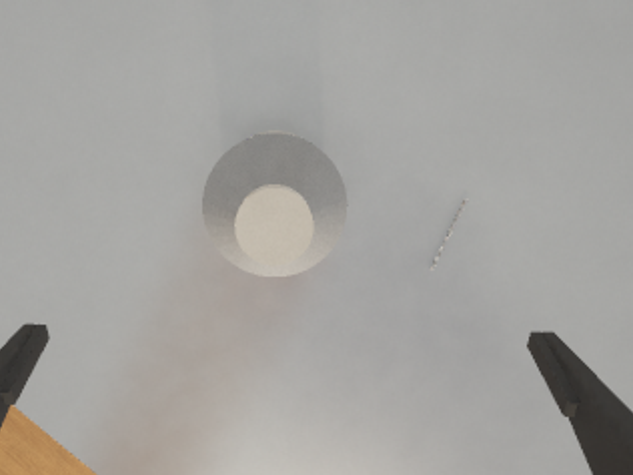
Compared with the spot at (309,85), is the bottle at (275,209) closer to the camera? Reply YES or NO. YES
Could you estimate how far the spot at (227,447) is from the camera in meters? 0.432 m
The spot at (7,221) — depth in meters? 0.388 m
Depth reading at the spot at (85,329) in meters? 0.407 m
